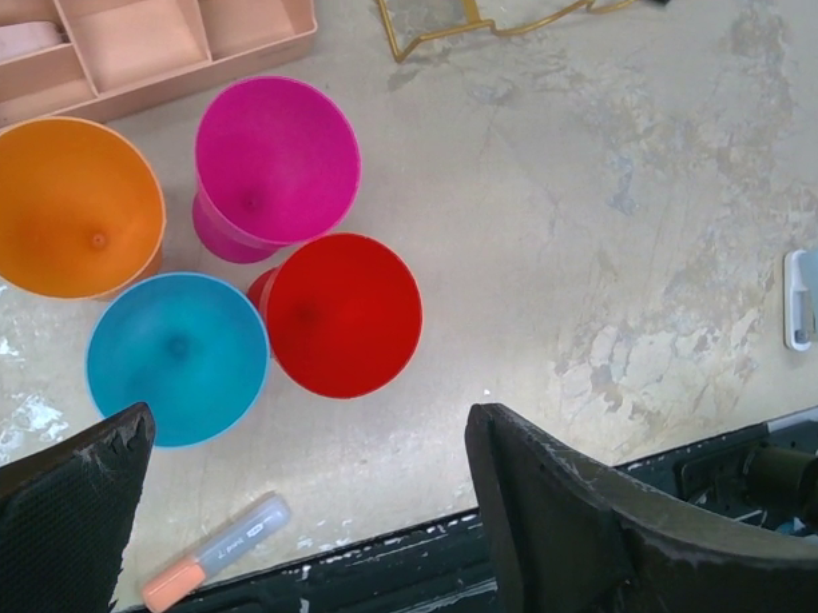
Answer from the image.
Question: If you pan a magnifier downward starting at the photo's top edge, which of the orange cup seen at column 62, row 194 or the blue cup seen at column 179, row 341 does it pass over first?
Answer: The orange cup

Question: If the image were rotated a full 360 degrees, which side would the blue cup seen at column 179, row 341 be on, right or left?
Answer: Left

